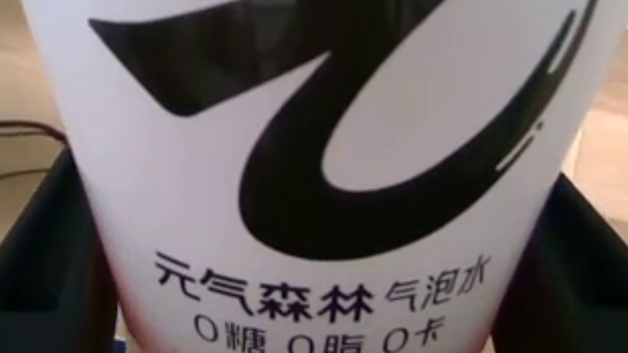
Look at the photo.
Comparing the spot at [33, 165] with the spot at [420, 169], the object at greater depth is the spot at [33, 165].
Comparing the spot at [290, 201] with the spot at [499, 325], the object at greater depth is the spot at [499, 325].
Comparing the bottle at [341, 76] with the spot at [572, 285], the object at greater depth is the spot at [572, 285].
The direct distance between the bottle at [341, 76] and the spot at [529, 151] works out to 0.025 m.
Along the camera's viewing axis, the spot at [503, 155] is 0.069 m out.
